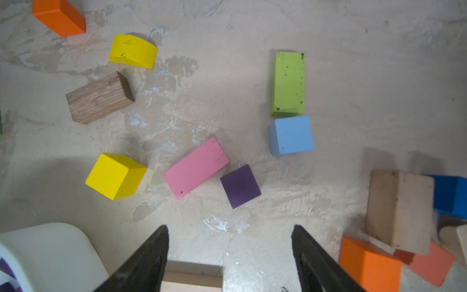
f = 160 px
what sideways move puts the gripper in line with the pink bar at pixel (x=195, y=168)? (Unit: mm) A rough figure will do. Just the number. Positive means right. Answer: -36
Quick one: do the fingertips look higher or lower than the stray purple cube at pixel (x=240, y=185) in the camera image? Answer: Lower.
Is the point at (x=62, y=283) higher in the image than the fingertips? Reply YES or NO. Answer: NO.
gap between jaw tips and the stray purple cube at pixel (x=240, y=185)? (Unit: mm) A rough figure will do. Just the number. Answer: 64
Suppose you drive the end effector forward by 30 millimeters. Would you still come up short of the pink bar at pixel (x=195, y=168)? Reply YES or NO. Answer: YES.
